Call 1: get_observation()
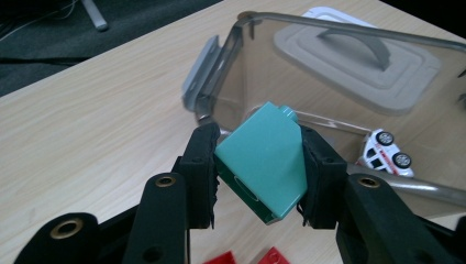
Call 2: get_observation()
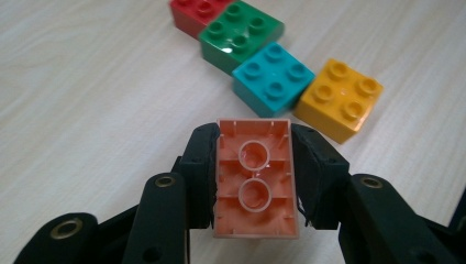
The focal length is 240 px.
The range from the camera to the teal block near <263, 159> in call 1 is 9.0 cm.
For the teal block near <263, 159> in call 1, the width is 3.5 cm.
